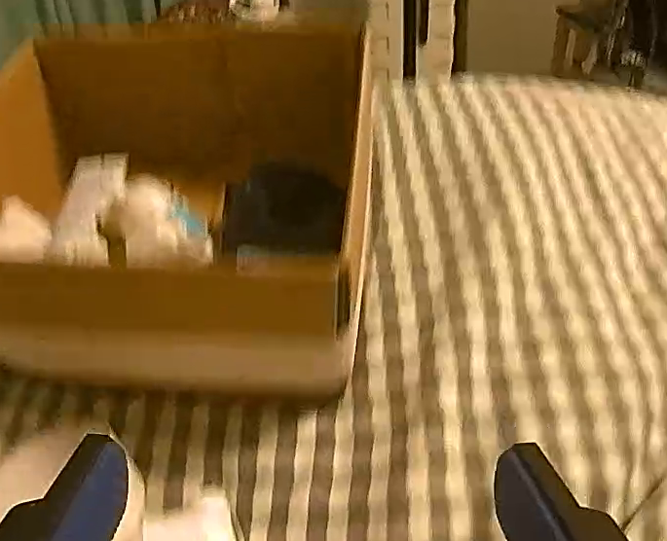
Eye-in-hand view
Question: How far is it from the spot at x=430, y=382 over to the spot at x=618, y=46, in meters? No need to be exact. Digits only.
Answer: 1.14

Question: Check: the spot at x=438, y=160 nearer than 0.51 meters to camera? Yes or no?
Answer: yes

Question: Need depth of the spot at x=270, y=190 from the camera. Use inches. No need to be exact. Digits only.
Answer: 13

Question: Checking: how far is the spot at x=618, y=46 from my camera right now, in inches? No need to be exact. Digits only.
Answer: 44

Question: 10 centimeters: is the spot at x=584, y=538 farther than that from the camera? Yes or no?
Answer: no

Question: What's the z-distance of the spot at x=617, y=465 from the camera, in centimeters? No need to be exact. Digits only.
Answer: 23

